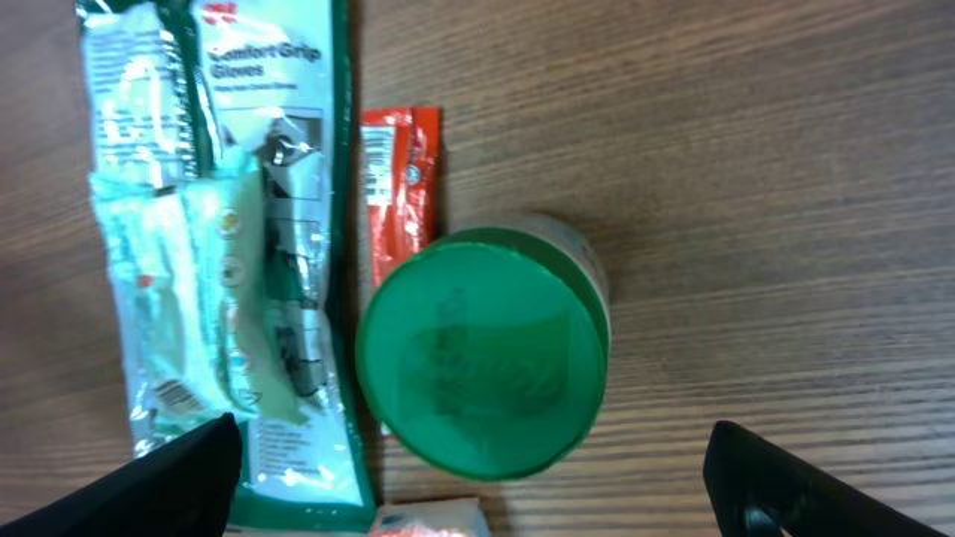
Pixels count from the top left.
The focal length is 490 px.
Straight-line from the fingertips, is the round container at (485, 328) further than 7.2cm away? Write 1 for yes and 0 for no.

0

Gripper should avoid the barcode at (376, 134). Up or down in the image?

down

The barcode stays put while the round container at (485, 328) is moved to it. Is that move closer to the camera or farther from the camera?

farther

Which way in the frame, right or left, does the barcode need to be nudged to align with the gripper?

right

